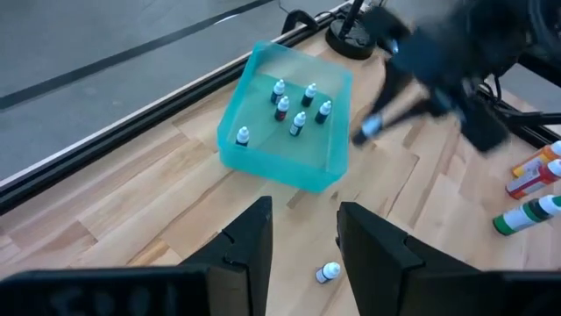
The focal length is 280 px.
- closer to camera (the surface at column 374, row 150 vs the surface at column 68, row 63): The surface at column 374, row 150
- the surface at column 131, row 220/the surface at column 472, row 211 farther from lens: The surface at column 472, row 211
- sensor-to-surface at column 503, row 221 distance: 43 cm
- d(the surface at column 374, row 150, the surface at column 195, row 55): 147 cm
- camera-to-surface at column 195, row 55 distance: 164 cm
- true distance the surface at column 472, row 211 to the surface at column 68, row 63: 179 cm
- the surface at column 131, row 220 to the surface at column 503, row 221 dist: 53 cm
